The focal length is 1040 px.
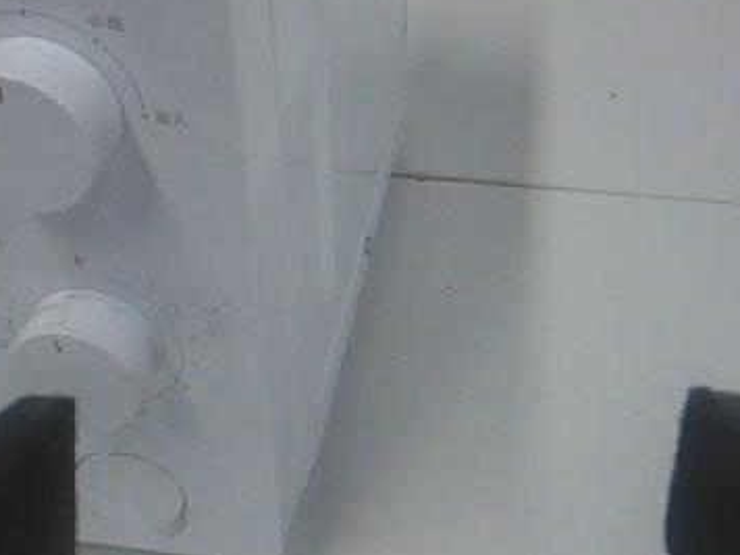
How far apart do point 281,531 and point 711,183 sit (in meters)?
0.310

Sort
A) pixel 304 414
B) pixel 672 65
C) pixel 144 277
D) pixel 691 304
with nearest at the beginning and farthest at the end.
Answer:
pixel 144 277 → pixel 304 414 → pixel 691 304 → pixel 672 65

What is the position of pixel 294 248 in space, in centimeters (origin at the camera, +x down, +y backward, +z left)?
(-0.8, -30.1, 2.2)

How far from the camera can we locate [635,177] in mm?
534

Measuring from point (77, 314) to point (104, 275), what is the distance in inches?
0.47

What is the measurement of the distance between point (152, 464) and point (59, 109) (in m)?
0.132

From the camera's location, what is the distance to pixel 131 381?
270mm

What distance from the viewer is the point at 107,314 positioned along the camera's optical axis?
27.0cm

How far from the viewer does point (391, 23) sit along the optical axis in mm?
467

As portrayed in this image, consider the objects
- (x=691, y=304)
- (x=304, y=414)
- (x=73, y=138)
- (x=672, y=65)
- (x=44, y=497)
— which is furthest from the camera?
(x=672, y=65)

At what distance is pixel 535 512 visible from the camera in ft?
1.237

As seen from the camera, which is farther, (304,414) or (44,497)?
(304,414)

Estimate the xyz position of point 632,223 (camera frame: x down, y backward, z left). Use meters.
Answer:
(-0.026, -0.505, -0.128)

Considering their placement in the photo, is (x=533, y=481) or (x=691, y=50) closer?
(x=533, y=481)

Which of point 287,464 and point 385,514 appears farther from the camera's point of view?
point 385,514

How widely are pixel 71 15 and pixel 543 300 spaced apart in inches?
11.33

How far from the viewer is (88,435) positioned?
0.311 meters

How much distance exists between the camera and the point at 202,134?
238 millimetres

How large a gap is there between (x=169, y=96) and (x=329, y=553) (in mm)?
190

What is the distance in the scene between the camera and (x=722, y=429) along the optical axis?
0.352 ft

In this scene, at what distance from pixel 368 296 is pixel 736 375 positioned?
0.158 metres

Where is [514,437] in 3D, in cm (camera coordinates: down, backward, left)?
(6.1, -40.3, -5.5)

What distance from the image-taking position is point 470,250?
0.491 m
